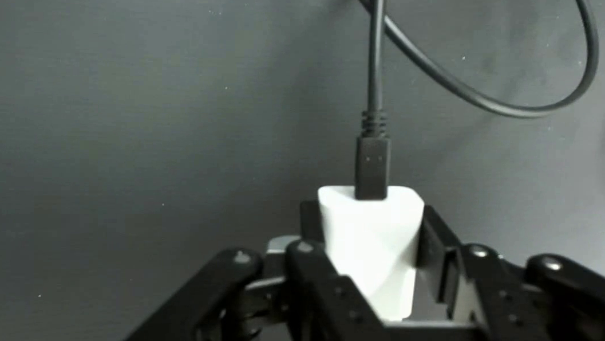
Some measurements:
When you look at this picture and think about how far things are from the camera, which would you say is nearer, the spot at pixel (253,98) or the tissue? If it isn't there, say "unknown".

unknown

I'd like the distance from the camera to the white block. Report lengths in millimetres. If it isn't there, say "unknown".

approx. 154 millimetres

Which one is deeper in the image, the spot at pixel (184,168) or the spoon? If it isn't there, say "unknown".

unknown

